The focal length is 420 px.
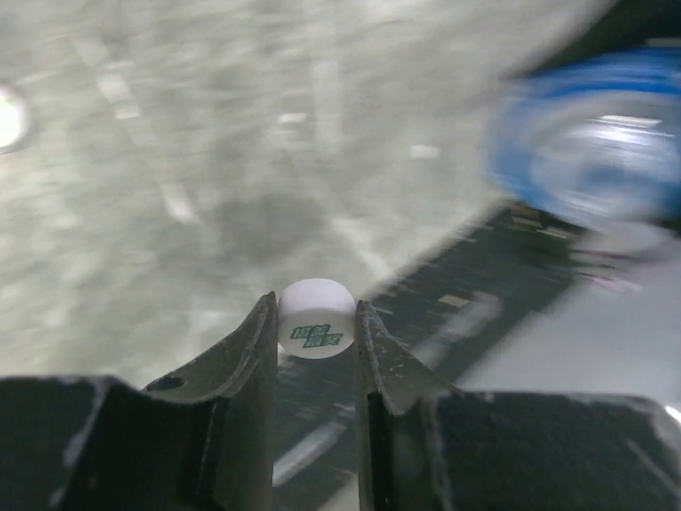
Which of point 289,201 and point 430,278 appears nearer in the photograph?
point 289,201

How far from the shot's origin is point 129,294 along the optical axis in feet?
0.748

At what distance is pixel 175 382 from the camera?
76 millimetres

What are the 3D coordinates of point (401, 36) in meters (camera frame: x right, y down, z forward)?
(0.043, -0.154, 0.287)

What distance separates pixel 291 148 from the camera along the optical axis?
26.0 centimetres

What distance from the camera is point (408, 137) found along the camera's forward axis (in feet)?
0.982

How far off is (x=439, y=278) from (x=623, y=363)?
29.6 cm

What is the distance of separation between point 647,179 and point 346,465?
0.873ft

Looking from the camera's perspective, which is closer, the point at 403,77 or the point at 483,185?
the point at 403,77

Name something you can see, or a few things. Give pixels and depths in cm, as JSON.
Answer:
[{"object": "white cap", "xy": [316, 328], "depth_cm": 14.1}]

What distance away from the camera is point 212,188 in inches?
9.51

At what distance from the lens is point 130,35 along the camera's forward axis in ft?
0.697

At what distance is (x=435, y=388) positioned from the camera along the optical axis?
2.96 inches

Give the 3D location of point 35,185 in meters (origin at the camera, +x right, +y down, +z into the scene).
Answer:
(-0.149, -0.036, 0.202)

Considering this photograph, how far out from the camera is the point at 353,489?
0.311m

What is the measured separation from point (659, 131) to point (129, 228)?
235 millimetres

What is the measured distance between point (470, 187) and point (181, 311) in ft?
0.769

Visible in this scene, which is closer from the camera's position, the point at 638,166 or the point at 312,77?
the point at 638,166
